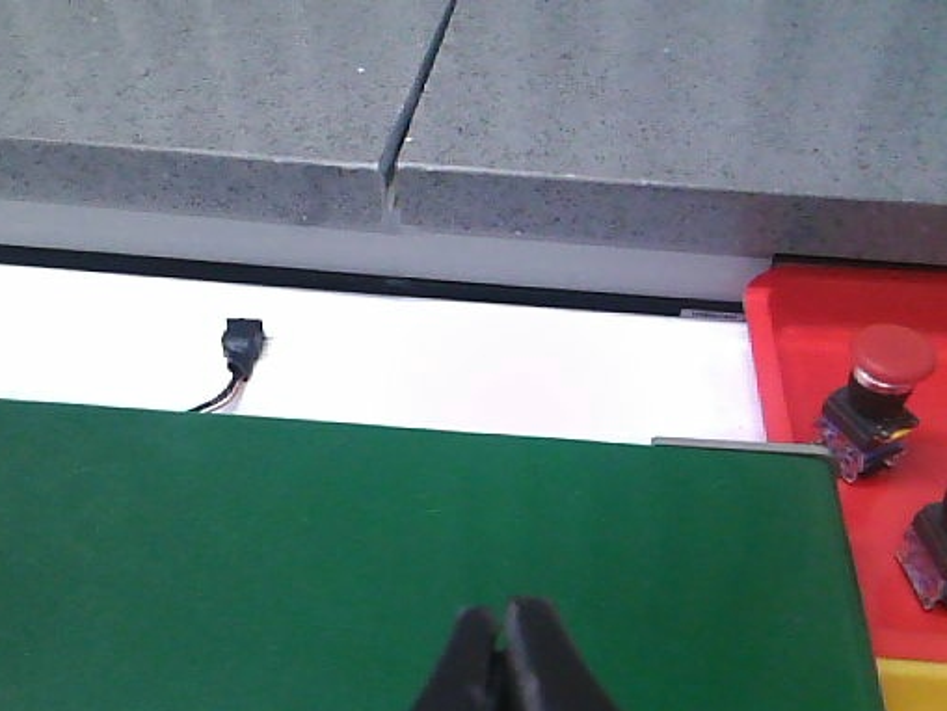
Check the distance from my fingertips to the red-capped button seen at (895, 354).
(1) 69.3cm (2) 35.9cm (3) 18.6cm (4) 9.6cm

2

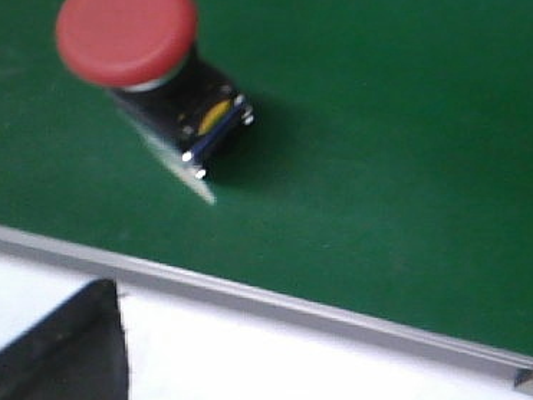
Check the distance from my fingertips to the red button seen at (127, 22).
(1) 6.6cm (2) 10.8cm

2

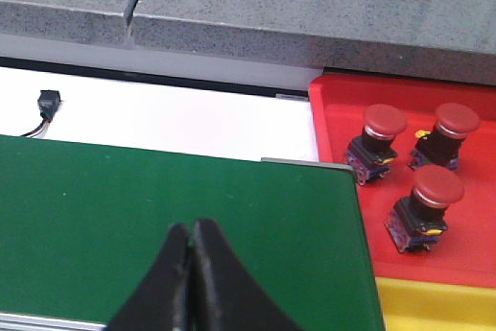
Check the distance from my fingertips to the glossy red plastic tray seen at (464, 256).
(1) 84.9cm (2) 26.0cm (3) 57.2cm (4) 38.6cm

4

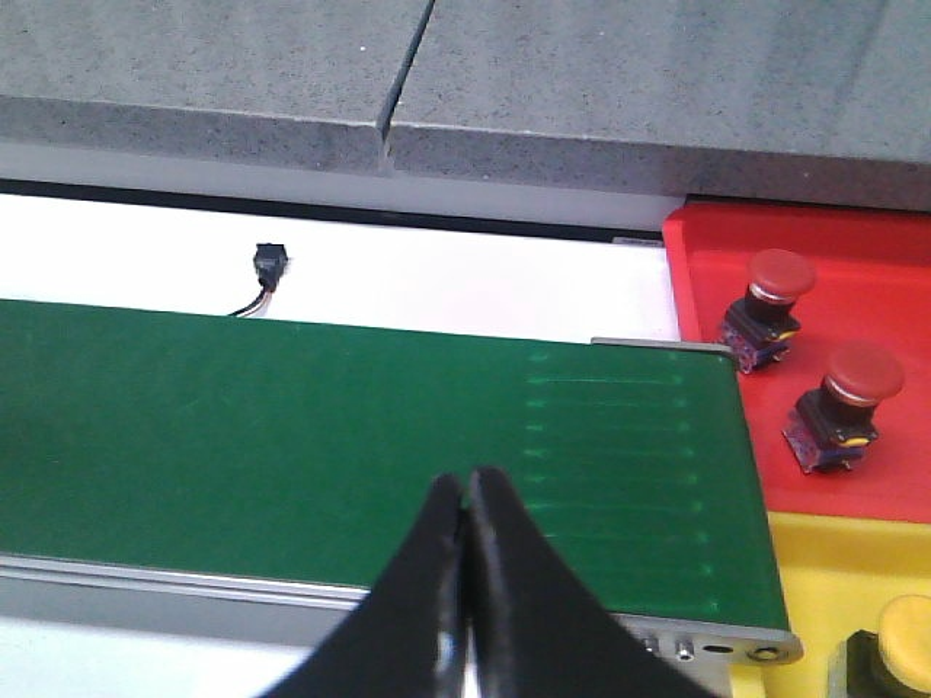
Check the distance from my fingertips to the small black connector seen at (269, 261).
(1) 21.4cm (2) 43.5cm (3) 10.6cm

2

